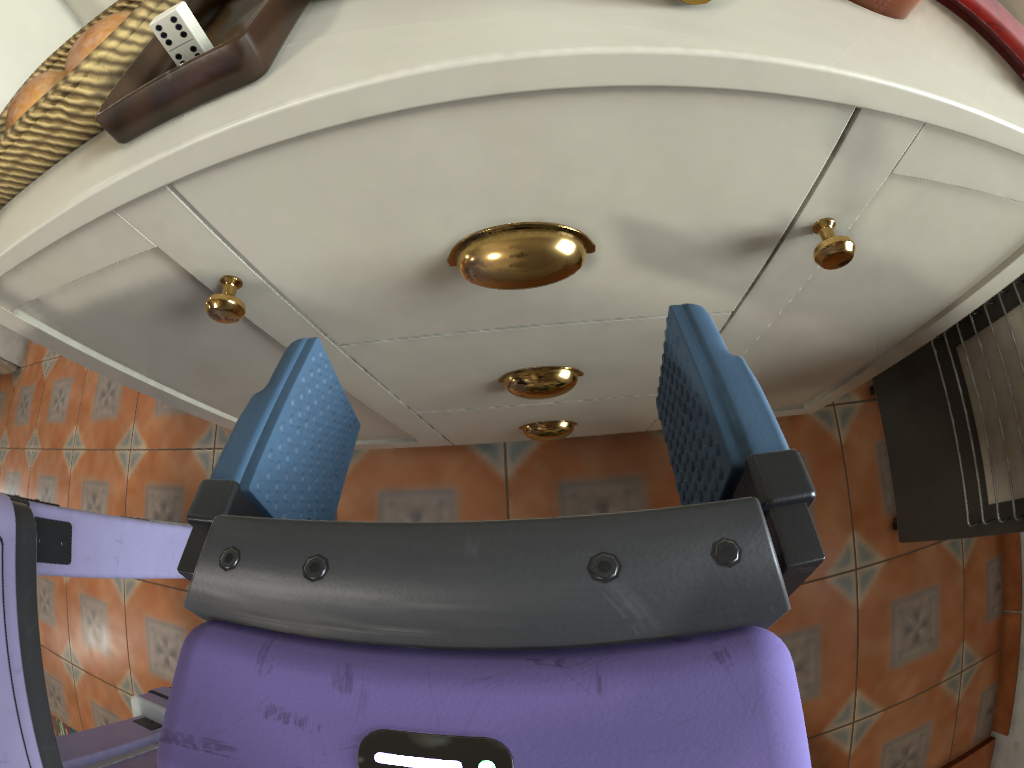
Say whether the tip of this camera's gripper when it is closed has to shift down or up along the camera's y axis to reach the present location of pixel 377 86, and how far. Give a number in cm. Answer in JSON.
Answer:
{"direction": "up", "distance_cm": 12.3}

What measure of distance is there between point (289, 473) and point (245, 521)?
0.101ft

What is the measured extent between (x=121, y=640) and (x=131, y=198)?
5.001 feet

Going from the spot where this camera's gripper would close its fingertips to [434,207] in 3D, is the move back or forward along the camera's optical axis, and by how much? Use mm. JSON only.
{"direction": "forward", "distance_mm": 131}

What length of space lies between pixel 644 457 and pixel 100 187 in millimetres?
978

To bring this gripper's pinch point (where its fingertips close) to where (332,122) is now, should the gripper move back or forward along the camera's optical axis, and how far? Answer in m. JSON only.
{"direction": "forward", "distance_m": 0.047}

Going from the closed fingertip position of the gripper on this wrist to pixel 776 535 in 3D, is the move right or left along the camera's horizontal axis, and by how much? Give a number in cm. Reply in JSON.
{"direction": "right", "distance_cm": 4.9}

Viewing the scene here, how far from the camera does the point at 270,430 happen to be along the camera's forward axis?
0.318 ft

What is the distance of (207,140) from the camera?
0.171 meters

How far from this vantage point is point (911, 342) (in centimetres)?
49.1

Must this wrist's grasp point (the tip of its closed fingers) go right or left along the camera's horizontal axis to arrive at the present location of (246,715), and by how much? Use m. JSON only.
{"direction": "left", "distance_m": 0.032}

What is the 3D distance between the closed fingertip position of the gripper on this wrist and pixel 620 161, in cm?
16.7

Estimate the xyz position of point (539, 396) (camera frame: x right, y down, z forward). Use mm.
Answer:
(32, 15, 548)

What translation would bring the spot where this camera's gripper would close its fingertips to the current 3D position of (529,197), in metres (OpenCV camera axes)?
(0.015, -0.106, 0.128)

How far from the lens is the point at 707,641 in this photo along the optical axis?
50 mm

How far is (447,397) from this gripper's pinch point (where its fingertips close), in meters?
0.502

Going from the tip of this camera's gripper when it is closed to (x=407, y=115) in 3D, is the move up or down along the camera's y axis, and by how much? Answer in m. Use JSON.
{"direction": "up", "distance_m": 0.125}

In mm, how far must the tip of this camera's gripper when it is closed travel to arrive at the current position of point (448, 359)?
371

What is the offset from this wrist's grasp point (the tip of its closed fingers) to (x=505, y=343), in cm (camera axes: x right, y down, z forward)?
(-0.2, -3.7, 33.2)

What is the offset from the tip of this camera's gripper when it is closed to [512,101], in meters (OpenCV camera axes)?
(0.005, -0.129, 0.059)
